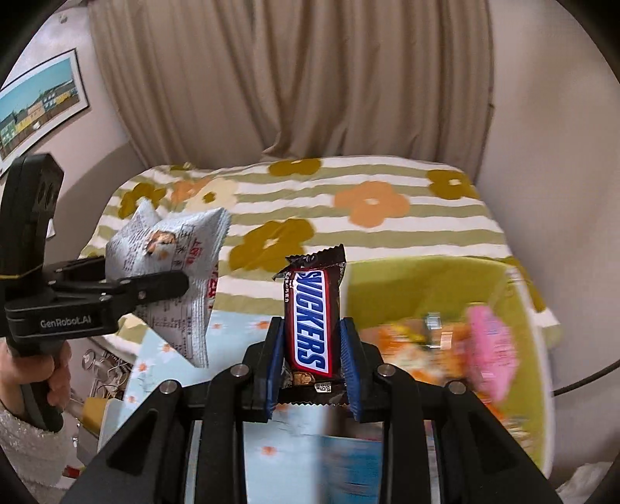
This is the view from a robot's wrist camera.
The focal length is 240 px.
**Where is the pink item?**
The pink item is in the yellow-green box.

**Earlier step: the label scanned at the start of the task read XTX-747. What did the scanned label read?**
XTX-747

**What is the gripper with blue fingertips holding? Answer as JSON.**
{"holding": "Snickers bar"}

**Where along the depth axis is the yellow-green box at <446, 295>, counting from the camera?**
Roughly 32.6 cm.

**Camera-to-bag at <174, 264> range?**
Roughly 14.7 cm.

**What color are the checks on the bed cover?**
It's striped with flowers, not checked.

